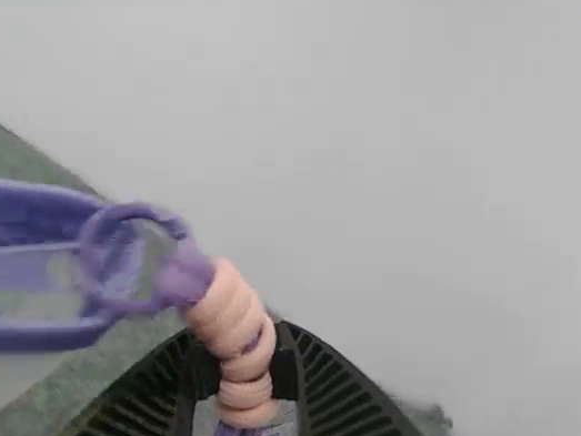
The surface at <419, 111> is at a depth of 46.2cm.
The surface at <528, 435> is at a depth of 59.2cm.
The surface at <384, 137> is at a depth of 47.1cm.
